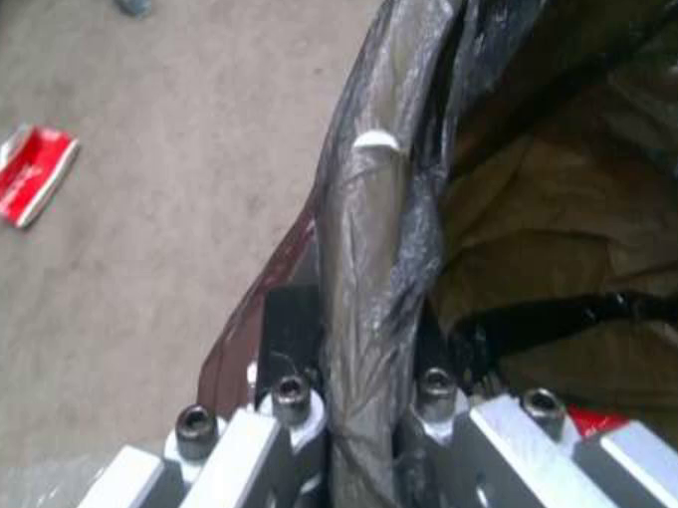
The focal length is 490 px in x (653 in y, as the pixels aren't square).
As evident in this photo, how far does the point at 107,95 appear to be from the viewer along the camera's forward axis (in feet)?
2.904

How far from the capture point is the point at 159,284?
65.7cm

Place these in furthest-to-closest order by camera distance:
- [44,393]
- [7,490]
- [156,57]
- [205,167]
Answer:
[156,57] → [205,167] → [44,393] → [7,490]

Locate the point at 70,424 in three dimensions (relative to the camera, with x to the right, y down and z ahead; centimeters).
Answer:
(-31.8, 15.2, 54.9)

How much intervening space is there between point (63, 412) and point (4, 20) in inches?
32.91

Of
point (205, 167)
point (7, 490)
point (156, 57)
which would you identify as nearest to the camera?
point (7, 490)

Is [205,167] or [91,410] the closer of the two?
[91,410]

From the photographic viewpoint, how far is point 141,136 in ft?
2.705

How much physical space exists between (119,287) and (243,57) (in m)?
0.455

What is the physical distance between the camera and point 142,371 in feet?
1.928

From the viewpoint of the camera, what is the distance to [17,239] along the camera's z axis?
69.7 cm

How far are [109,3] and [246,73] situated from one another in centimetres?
41.5

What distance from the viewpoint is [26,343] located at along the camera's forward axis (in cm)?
59.9

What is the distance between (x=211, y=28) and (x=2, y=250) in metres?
0.534

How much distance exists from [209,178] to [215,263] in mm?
139

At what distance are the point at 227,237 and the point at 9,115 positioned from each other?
1.668ft

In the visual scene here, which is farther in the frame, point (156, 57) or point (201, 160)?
point (156, 57)

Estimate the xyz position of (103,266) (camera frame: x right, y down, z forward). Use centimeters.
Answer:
(-33.8, 1.4, 67.1)

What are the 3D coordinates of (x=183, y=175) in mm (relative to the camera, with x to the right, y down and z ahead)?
(-252, -94, 771)

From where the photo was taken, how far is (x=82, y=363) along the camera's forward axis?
58.9cm

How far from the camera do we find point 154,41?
986 mm

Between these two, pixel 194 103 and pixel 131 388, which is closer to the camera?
pixel 131 388

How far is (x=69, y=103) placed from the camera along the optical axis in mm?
875
